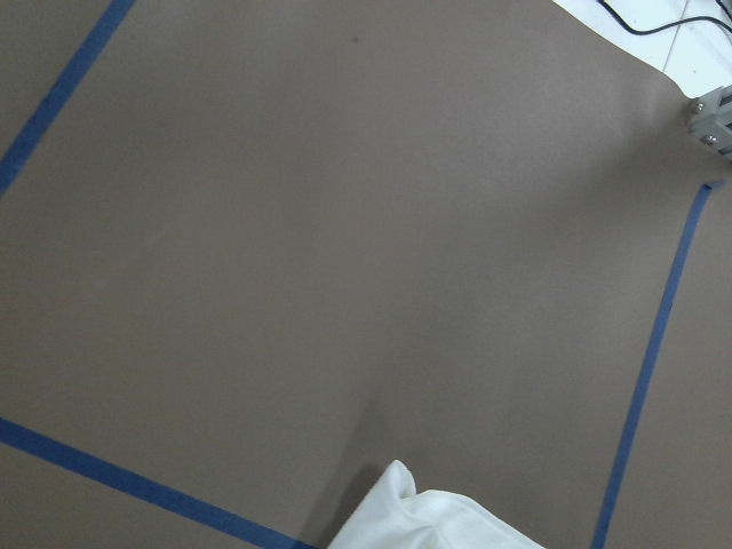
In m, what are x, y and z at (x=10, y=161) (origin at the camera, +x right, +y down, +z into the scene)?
(-0.179, -0.058, 0.266)

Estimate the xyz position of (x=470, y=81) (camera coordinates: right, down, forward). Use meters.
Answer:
(0.069, -0.131, 0.355)

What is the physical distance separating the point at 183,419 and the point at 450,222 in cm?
19.2

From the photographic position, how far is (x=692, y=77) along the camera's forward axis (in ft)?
1.846

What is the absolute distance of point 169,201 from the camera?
28.6cm

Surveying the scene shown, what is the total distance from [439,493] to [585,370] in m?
0.130

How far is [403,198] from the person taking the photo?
1.075 feet

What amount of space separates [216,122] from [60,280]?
117mm

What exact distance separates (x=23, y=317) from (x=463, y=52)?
0.305 m

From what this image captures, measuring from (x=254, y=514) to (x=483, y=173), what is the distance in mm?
244

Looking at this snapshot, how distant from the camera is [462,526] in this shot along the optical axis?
301mm

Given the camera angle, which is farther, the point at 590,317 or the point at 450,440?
the point at 590,317

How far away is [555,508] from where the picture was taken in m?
0.328

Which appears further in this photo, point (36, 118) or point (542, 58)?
point (542, 58)

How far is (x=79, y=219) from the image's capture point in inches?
10.70

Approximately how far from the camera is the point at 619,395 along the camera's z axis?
0.353 meters

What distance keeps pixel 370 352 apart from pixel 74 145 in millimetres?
193

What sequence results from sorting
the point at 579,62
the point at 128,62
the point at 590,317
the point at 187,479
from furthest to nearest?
the point at 579,62 → the point at 590,317 → the point at 128,62 → the point at 187,479

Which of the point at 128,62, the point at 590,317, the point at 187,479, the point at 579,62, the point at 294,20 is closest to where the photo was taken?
the point at 187,479

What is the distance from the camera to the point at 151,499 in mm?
263

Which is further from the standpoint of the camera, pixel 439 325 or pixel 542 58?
pixel 542 58

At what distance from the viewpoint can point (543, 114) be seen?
0.369m

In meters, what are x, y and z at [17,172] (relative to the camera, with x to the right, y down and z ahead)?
(-0.175, -0.053, 0.266)
